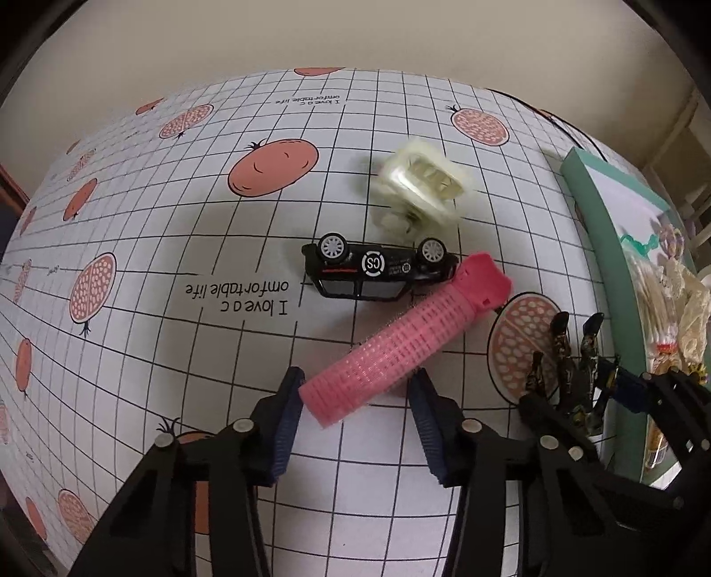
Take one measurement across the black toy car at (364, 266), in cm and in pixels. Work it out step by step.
Physical span ≈ 6.8 cm
Edge pixels: (305, 264), (454, 271)
Span in pixels = √((454 - 305)² + (271 - 264)²) = 149 px
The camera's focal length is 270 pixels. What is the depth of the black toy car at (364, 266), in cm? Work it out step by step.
Depth = focal length × physical span / span in pixels = 270 × 6.8 / 149 = 12.3 cm
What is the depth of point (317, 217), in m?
0.161
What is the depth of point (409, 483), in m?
0.111
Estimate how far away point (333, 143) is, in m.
0.187
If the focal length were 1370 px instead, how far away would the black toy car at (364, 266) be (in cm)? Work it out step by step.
Depth = focal length × physical span / span in pixels = 1370 × 6.8 / 149 = 62.5 cm
